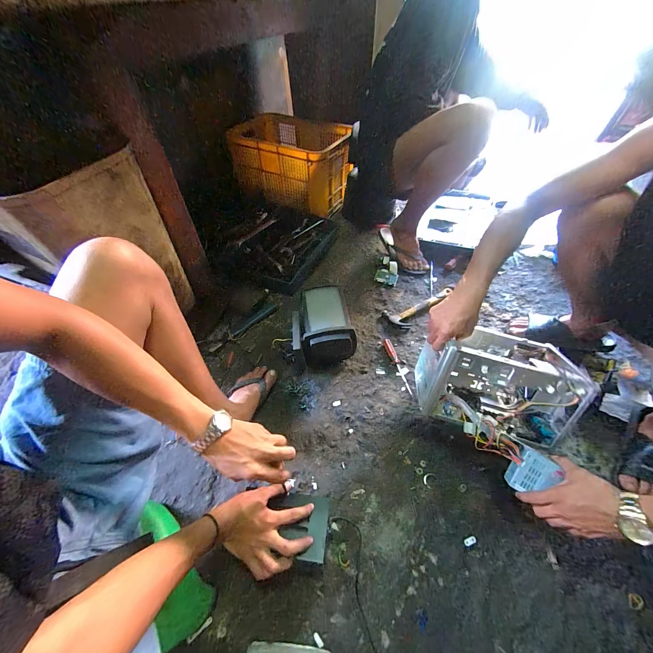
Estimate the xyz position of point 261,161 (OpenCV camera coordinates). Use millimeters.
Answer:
(-282, -719, 1222)

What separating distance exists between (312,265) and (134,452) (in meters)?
0.83

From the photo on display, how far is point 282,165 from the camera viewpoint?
118.8 cm

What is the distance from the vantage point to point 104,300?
460mm

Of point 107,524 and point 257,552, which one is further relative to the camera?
point 257,552

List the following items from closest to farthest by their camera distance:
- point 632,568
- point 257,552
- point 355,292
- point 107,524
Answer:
1. point 107,524
2. point 257,552
3. point 632,568
4. point 355,292

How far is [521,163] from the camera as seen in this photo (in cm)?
132.5

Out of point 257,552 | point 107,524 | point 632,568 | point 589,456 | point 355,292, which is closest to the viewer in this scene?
point 107,524

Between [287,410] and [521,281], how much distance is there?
3.156ft

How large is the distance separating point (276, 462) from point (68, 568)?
9.96 inches

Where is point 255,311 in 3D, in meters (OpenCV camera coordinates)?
(-0.249, -0.054, 0.988)

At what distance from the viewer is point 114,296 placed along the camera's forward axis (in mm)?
462

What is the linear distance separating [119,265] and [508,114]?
1.53 meters

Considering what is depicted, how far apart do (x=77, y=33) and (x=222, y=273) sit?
667 mm

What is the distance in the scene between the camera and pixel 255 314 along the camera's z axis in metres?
0.98

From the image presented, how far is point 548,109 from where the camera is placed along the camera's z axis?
112.7 centimetres

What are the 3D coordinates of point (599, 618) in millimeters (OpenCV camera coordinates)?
(494, 529, 506)

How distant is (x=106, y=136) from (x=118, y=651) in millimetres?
769

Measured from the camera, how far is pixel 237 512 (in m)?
0.49

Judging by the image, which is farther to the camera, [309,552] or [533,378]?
[533,378]

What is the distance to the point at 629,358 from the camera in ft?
2.58

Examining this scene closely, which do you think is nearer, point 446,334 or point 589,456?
point 446,334

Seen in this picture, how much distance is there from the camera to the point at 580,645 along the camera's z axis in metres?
0.48
